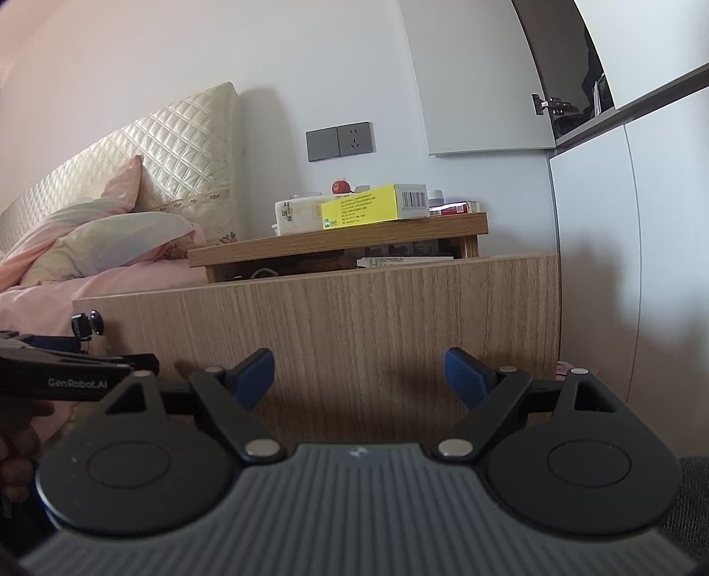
- quick q: point (551, 328) under 2.5 in from the cam? Answer yes or no.
- no
- For this image, determine the depth of point (161, 425).
- 2.3 in
- Which is nearer to the camera, would you say: point (361, 231) or point (570, 348)?
- point (361, 231)
